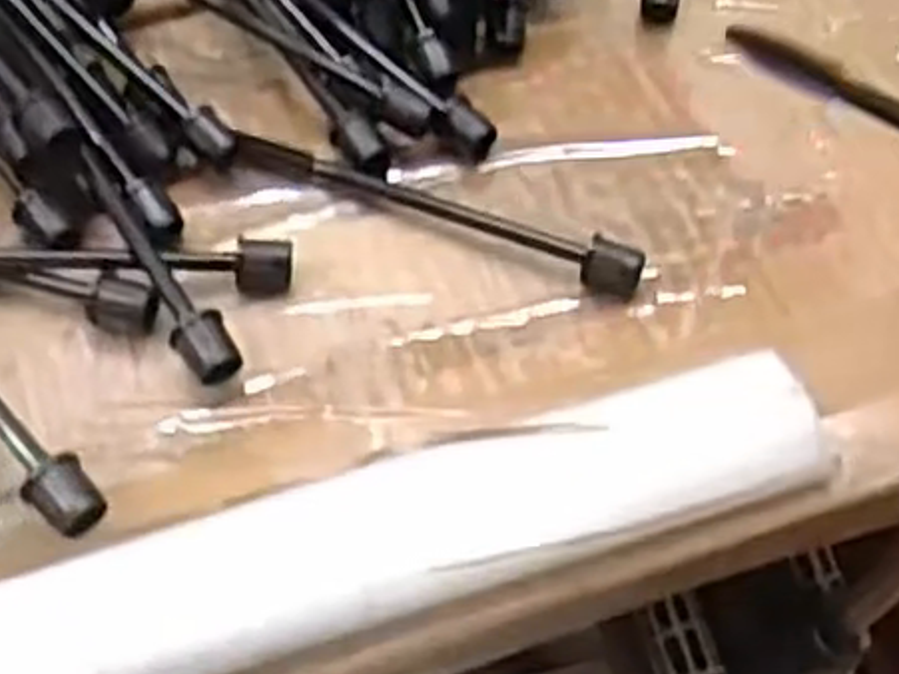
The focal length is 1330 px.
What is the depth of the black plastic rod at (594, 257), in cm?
28.4
